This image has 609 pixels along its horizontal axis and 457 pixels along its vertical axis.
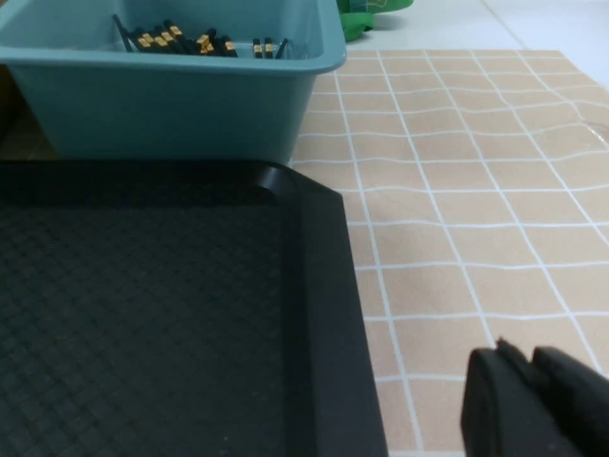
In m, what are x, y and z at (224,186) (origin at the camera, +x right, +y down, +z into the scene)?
(-0.053, -0.028, 0.380)

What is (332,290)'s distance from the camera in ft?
0.943

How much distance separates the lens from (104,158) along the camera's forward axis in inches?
15.36

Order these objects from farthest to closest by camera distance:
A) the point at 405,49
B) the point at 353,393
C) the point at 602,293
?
the point at 405,49, the point at 602,293, the point at 353,393

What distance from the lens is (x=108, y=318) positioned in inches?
11.53

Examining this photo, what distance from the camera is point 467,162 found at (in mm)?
427

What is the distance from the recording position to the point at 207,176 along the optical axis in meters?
0.384

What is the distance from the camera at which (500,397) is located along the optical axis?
91 mm

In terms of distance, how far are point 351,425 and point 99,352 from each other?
12.7 cm

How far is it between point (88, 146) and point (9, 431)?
0.196m

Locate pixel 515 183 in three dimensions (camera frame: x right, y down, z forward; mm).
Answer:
(148, -31, 405)

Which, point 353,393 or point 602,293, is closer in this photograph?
point 353,393

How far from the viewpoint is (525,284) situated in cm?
32.8

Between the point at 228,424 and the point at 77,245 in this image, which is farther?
the point at 77,245

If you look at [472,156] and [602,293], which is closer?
[602,293]

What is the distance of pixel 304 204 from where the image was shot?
1.130ft

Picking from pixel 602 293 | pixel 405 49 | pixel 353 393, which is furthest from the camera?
pixel 405 49

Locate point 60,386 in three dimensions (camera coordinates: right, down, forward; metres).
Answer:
(-0.111, 0.072, 0.261)

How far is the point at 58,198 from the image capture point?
373 millimetres

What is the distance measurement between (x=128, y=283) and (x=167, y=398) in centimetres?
8.1

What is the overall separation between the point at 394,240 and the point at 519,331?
3.64 inches

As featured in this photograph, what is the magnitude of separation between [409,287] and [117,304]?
159 mm

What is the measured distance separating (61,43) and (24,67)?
0.113m
